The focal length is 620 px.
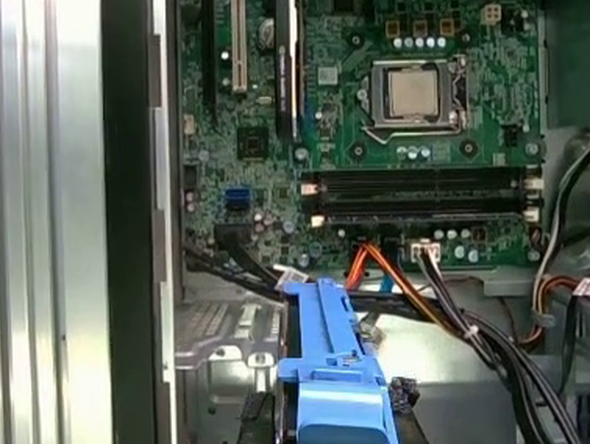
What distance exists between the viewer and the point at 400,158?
1.367ft

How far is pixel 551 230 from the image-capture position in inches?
16.35

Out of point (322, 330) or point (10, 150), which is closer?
point (322, 330)

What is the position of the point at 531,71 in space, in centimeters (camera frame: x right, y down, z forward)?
(16.1, -10.2, 41.3)

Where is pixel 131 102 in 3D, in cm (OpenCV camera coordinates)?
(-7.0, -5.1, 26.1)

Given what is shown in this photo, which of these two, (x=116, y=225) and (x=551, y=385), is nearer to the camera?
(x=116, y=225)

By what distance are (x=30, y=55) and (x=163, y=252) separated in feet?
0.801

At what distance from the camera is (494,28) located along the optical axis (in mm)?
411

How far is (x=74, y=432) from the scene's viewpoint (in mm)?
448

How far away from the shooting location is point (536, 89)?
0.414m

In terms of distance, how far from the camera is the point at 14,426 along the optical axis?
1.476 feet

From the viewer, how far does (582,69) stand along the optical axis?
0.368 m

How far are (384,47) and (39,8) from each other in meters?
0.245

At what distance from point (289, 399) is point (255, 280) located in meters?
0.222

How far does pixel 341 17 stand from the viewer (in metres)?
0.409

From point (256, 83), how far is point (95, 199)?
14.1 cm

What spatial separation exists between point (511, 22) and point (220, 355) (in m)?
0.290

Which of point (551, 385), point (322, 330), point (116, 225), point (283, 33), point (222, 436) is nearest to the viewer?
point (322, 330)

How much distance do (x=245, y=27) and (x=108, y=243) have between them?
203 mm

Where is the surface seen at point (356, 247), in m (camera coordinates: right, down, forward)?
(0.041, 0.017, 0.414)

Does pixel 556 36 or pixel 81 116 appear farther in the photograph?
pixel 81 116

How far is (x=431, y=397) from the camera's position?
447 mm

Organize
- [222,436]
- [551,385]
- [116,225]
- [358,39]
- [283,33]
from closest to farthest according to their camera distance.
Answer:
[116,225]
[283,33]
[551,385]
[358,39]
[222,436]
